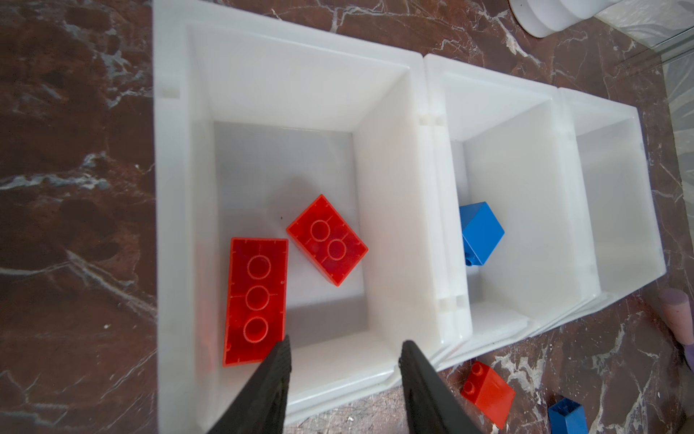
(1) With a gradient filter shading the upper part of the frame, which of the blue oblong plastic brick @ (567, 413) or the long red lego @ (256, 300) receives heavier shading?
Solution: the long red lego
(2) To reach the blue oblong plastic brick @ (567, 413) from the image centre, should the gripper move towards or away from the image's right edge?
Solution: towards
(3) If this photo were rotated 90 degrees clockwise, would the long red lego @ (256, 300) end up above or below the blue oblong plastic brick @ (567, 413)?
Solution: above
